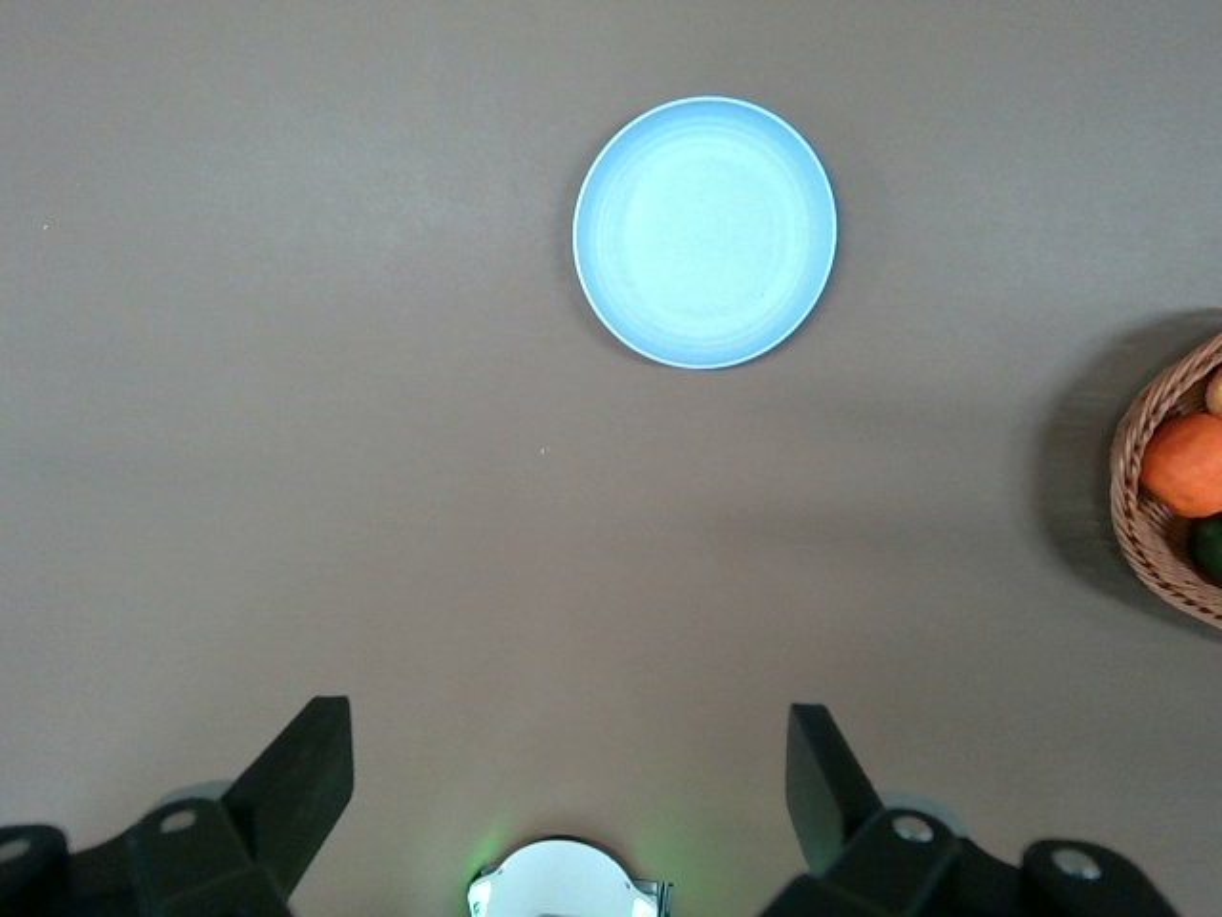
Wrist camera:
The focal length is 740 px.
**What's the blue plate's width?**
I'd say 20.0 cm.

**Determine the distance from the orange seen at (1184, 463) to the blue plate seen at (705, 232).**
I'd say 38.9 cm.

